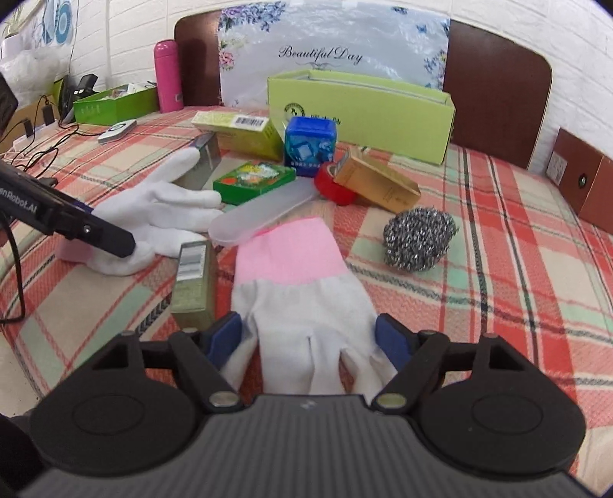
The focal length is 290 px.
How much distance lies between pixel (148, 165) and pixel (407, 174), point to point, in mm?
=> 347 millimetres
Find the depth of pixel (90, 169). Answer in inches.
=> 13.2 inches
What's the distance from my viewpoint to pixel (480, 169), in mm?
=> 368 millimetres
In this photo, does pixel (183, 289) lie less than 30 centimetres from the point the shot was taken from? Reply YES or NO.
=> YES
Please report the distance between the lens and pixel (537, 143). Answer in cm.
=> 39.1 centimetres
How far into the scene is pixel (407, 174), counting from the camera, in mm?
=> 335 millimetres
